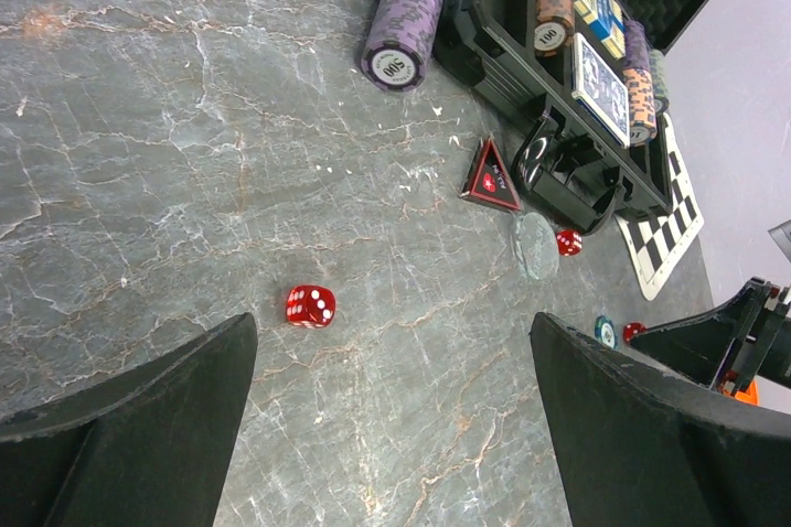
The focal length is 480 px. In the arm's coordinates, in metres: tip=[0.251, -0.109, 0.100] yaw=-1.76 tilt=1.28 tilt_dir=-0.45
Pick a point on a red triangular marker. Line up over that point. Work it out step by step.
Red triangular marker: pixel (487, 190)
Going straight down, the gripper lands at: (257, 352)
Error right in the image ~ 0.165 m
Error up in the image ~ 0.130 m
Image right, in the arm's axes = (cos(yaw), sin(yaw)) = (cos(-1.76), sin(-1.76)) = (-0.188, -0.982)
Image up, in the arm's axes = (-sin(yaw), cos(yaw)) = (0.982, -0.188)
Move = error right * image right + error up * image up = 0.165 * (-0.188, -0.982) + 0.130 * (0.982, -0.188) = (0.097, -0.186) m
Target = tip + move = (0.251, -0.109) + (0.097, -0.186) = (0.348, -0.295) m
Length of the move = sqrt(0.097**2 + (-0.186)**2) = 0.210 m
Lined up before moving (within 0.02 m)? 0.210 >= 0.02, so no
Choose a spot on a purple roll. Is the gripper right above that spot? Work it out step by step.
Purple roll: pixel (399, 42)
Going straight down, the gripper lands at: (257, 352)
Error right in the image ~ 0.052 m
Error up in the image ~ 0.177 m
Image right, in the arm's axes = (cos(yaw), sin(yaw)) = (cos(-1.76), sin(-1.76)) = (-0.188, -0.982)
Image up, in the arm's axes = (-sin(yaw), cos(yaw)) = (0.982, -0.188)
Move = error right * image right + error up * image up = 0.052 * (-0.188, -0.982) + 0.177 * (0.982, -0.188) = (0.164, -0.084) m
Target = tip + move = (0.251, -0.109) + (0.164, -0.084) = (0.415, -0.193) m
Length of the move = sqrt(0.164**2 + (-0.084)**2) = 0.184 m
Lined up (within 0.02 m)? 0.184 >= 0.02, so no
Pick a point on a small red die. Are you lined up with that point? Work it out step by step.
Small red die: pixel (633, 329)
Going straight down, the gripper lands at: (257, 352)
Error right in the image ~ 0.401 m
Error up in the image ~ 0.052 m
Image right, in the arm's axes = (cos(yaw), sin(yaw)) = (cos(-1.76), sin(-1.76)) = (-0.188, -0.982)
Image up, in the arm's axes = (-sin(yaw), cos(yaw)) = (0.982, -0.188)
Move = error right * image right + error up * image up = 0.401 * (-0.188, -0.982) + 0.052 * (0.982, -0.188) = (-0.024, -0.404) m
Target = tip + move = (0.251, -0.109) + (-0.024, -0.404) = (0.227, -0.513) m
Length of the move = sqrt((-0.024)**2 + (-0.404)**2) = 0.405 m
Lined up (within 0.02 m)? 0.405 >= 0.02, so no
